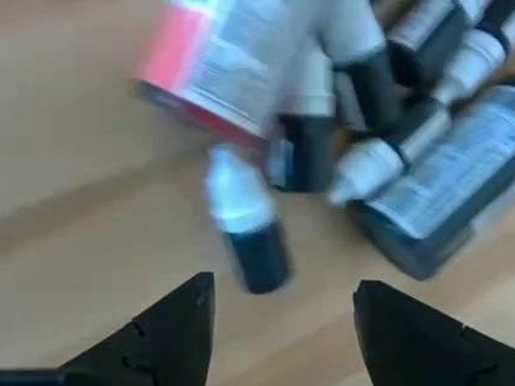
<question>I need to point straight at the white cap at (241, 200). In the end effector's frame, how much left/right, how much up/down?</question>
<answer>left: 13 mm and up: 23 mm</answer>
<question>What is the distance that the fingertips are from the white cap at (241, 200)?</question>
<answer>29 mm</answer>
